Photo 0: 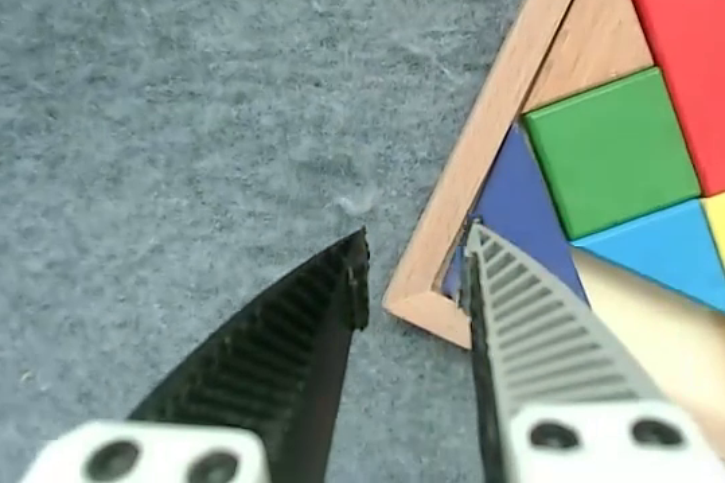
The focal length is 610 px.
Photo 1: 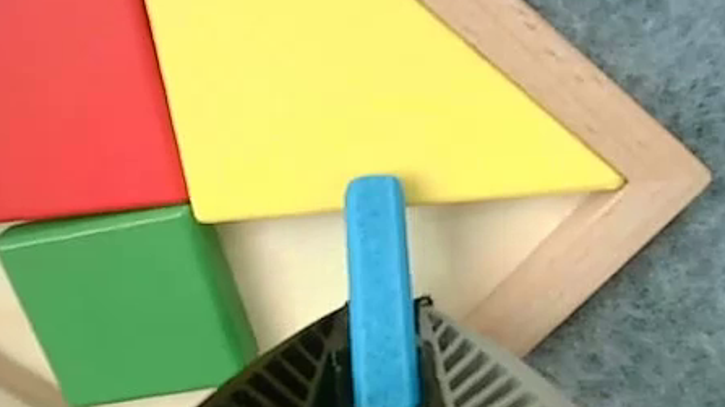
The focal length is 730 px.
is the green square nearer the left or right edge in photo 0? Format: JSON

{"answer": "right"}

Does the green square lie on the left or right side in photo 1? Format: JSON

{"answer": "left"}

